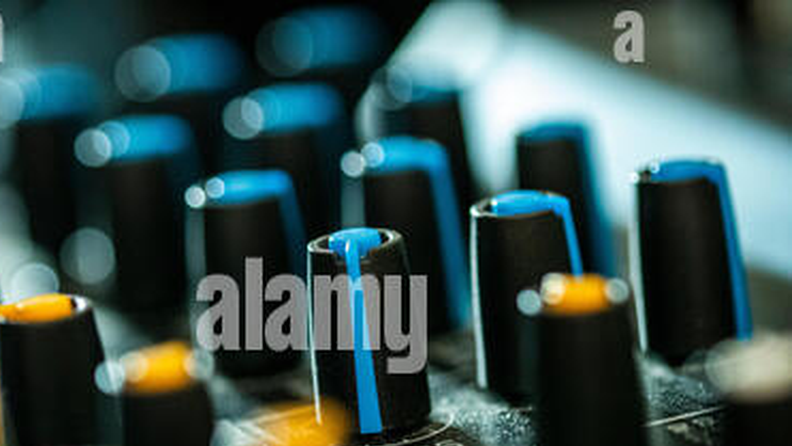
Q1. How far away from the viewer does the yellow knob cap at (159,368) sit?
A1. 14.6 centimetres.

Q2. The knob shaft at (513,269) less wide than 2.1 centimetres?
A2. Yep.

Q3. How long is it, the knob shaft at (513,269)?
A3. 1.6 centimetres.

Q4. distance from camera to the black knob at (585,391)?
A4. 14.6 centimetres.

